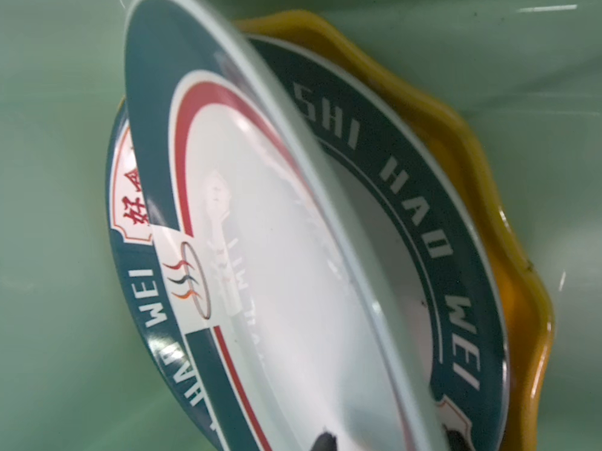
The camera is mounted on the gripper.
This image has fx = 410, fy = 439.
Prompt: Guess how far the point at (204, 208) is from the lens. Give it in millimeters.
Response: ~145 millimetres

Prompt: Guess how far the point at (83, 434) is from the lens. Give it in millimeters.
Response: ~214 millimetres

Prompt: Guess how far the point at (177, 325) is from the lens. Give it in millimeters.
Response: ~188 millimetres

